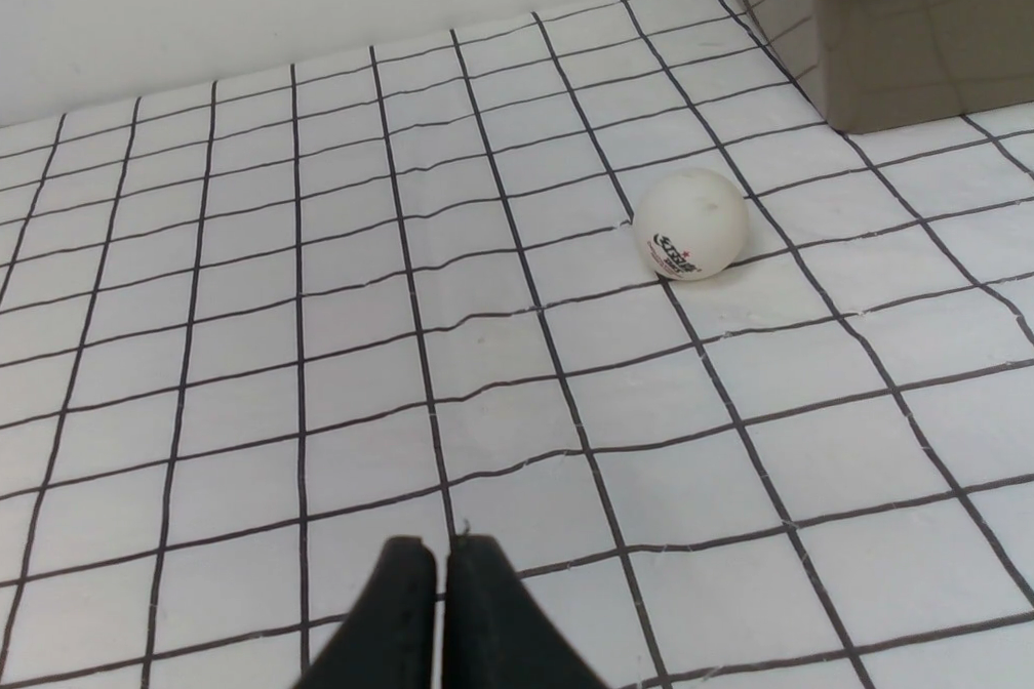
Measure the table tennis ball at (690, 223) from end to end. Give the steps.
Physical size ≈ 3.8 cm
Edge pixels: (668, 175), (714, 274)
Size in the image = √((714 - 668)² + (274 - 175)²) = 109 px
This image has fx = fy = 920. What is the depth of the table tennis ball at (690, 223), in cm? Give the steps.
Distance = focal length × physical size / size in the image = 920 × 3.8 / 109 = 32.1 cm
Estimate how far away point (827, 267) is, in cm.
33.4
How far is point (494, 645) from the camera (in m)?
0.087
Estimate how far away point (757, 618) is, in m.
0.242
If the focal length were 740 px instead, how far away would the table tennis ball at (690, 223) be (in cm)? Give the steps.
Distance = focal length × physical size / size in the image = 740 × 3.8 / 109 = 25.8 cm
